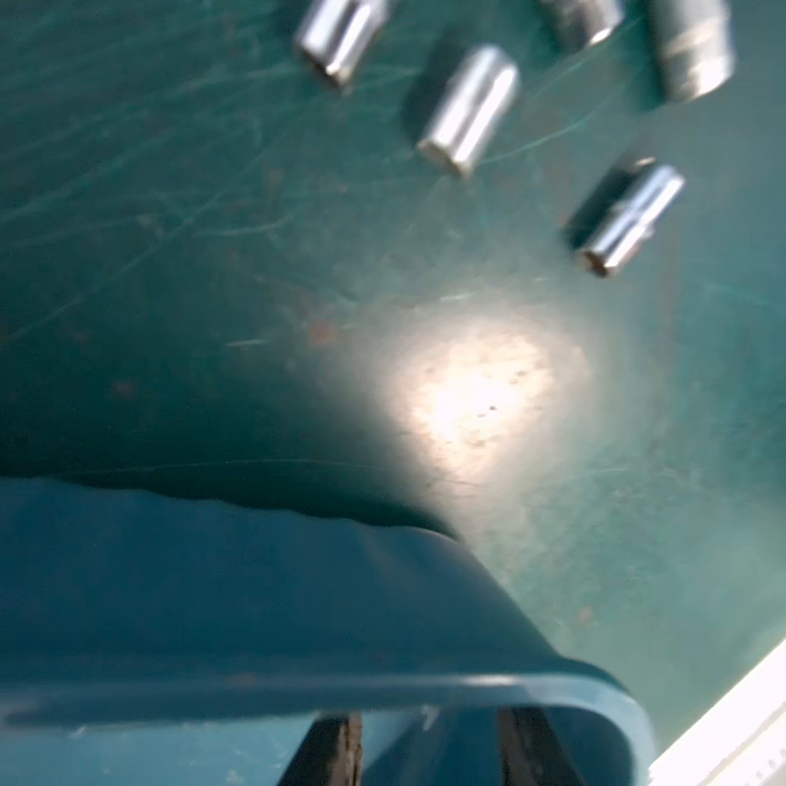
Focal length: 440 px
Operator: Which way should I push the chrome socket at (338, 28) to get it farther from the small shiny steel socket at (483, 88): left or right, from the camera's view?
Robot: Left.
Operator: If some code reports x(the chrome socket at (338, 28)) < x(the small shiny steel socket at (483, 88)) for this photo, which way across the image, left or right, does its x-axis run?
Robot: Right.
